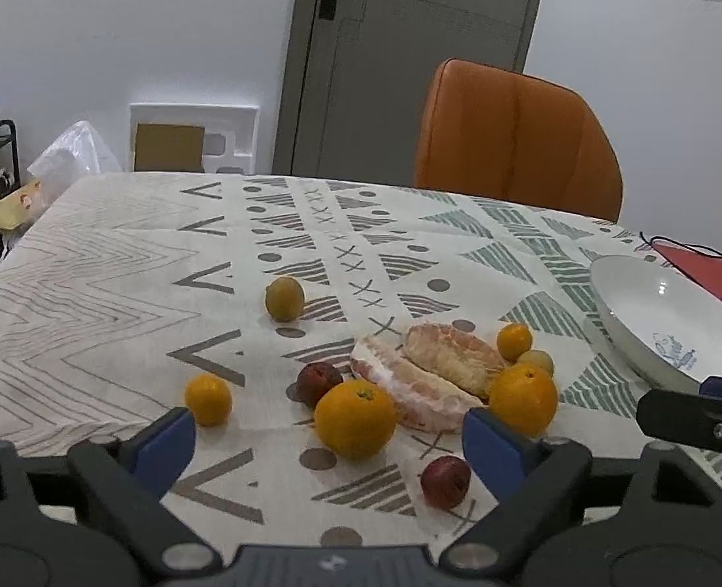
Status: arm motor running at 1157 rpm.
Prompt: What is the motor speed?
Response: 1157 rpm

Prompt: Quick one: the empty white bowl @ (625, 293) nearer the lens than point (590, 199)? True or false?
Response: True

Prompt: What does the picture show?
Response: A gripper faces a table with a patterned cloth, scattered small fruits, peeled citrus segments and a white bowl, with an orange chair and a grey door behind.

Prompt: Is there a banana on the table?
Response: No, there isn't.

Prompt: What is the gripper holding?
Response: The gripper doesn't appear to be holding anything.

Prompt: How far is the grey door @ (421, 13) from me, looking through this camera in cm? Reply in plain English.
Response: Relative to the camera, the grey door @ (421, 13) sits at a depth of 150.0 cm.

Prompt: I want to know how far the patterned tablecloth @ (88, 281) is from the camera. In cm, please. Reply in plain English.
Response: The distance from the camera to the patterned tablecloth @ (88, 281) is 30.3 cm.

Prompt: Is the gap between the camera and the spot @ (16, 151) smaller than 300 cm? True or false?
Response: True

